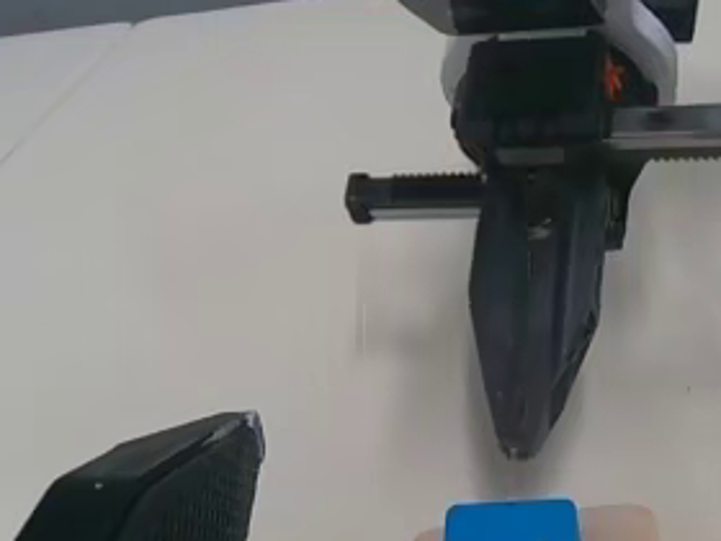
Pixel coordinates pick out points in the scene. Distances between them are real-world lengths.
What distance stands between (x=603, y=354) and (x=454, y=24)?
4.48 inches

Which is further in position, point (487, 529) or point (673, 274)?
point (673, 274)

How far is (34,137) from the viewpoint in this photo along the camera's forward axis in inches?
21.60

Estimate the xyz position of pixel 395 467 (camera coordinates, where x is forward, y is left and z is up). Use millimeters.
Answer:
(278, -10, -54)

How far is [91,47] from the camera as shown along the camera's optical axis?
2.184ft

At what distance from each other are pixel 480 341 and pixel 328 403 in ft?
0.250

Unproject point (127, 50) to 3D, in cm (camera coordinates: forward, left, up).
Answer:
(64.7, 13.5, 13.0)

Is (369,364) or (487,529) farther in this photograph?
(369,364)

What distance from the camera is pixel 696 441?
0.260 meters

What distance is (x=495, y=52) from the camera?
0.847 ft

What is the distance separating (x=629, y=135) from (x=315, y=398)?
0.124 m

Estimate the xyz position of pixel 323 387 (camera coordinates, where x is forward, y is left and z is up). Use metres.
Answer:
(0.317, 0.011, -0.036)

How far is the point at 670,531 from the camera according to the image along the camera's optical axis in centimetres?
23.5

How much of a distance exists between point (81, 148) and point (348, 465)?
297 millimetres

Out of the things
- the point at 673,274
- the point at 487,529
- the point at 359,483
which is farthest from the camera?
the point at 673,274

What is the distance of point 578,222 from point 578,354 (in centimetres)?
3.4

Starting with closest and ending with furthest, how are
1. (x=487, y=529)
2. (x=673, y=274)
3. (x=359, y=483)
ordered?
(x=487, y=529), (x=359, y=483), (x=673, y=274)

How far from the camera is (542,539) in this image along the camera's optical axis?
22.1cm

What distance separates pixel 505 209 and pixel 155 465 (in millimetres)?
187

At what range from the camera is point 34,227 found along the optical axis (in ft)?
1.504

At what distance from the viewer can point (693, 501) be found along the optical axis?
24.2 cm

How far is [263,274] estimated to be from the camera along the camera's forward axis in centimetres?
38.2
